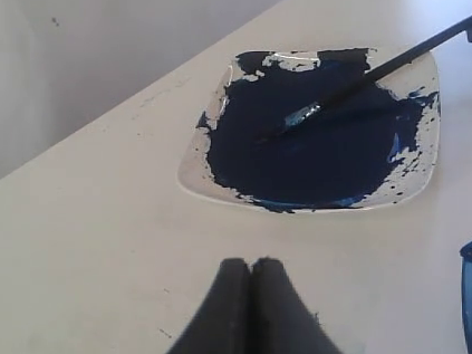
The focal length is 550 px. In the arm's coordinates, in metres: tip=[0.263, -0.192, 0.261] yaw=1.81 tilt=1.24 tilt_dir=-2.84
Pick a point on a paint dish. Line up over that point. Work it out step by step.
Paint dish: pixel (367, 154)
Going straight down, the gripper lands: below the picture
Gap right in the picture ≈ 0.067 m
Gap up in the picture ≈ 0.310 m
Picture right, in the arm's axes = (cos(yaw), sin(yaw)) = (cos(1.81), sin(1.81)) = (-0.237, 0.972)
Picture up, in the arm's axes = (-sin(yaw), cos(yaw)) = (-0.972, -0.237)
Move = gap right × picture right + gap up × picture up = 0.067 × (-0.237, 0.972) + 0.310 × (-0.972, -0.237) = (-0.317, -0.008) m
Goal = tip + move = (0.263, -0.192) + (-0.317, -0.008) = (-0.054, -0.200) m
Distance to move = √((-0.317)² + (-0.008)²) = 0.317 m
Lined up before moving (within 0.02 m)? 0.317 ≥ 0.02, so no
